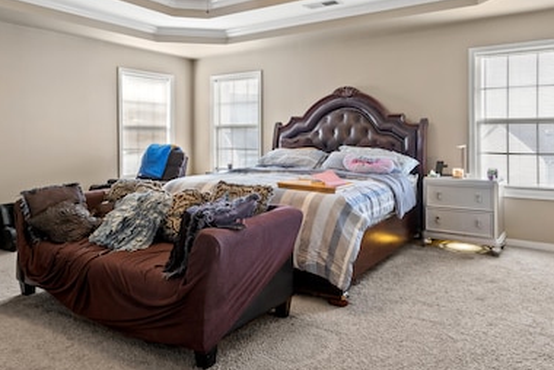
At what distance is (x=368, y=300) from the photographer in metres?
3.32

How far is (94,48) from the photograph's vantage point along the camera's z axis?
5.57 metres

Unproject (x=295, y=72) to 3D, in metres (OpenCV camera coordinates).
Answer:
(0.25, -1.56, 6.02)

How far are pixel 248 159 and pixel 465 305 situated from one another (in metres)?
4.08

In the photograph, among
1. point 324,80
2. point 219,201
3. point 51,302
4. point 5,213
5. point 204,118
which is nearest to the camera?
point 219,201

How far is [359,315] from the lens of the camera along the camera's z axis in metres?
3.07

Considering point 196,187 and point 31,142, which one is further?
point 31,142

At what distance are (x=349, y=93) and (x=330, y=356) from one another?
3.61 metres

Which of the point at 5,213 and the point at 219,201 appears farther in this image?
the point at 5,213

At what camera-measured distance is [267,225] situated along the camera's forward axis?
106 inches

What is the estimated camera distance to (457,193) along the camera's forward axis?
4.56 meters

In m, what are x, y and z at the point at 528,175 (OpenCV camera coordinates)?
(2.61, -0.11, 4.69)

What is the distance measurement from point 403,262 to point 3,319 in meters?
3.17

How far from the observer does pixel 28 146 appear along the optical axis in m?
5.03

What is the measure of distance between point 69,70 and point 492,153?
499 centimetres

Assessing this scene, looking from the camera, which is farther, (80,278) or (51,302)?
(51,302)

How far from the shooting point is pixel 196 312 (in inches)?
90.9

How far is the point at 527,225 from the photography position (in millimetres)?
4690

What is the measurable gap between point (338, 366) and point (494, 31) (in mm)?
3916

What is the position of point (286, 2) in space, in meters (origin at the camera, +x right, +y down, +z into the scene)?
(0.10, -1.96, 4.61)

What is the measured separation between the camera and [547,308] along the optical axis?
314cm

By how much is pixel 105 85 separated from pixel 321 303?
13.6ft

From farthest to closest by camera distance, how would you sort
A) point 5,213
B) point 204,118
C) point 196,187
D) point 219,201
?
point 204,118, point 5,213, point 196,187, point 219,201
